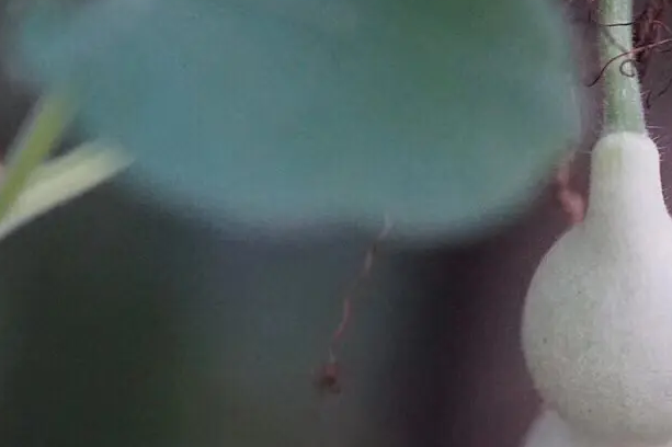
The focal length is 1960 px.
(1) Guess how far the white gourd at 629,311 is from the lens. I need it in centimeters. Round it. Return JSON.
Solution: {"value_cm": 43}
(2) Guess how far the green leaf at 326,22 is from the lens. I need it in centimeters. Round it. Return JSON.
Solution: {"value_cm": 32}
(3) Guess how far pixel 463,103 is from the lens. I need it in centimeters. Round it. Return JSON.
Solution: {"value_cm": 31}
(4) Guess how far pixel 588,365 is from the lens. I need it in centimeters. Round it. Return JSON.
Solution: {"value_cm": 44}
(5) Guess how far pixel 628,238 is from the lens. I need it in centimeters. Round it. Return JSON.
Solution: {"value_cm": 43}
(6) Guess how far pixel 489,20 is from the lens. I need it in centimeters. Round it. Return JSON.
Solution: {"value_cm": 32}
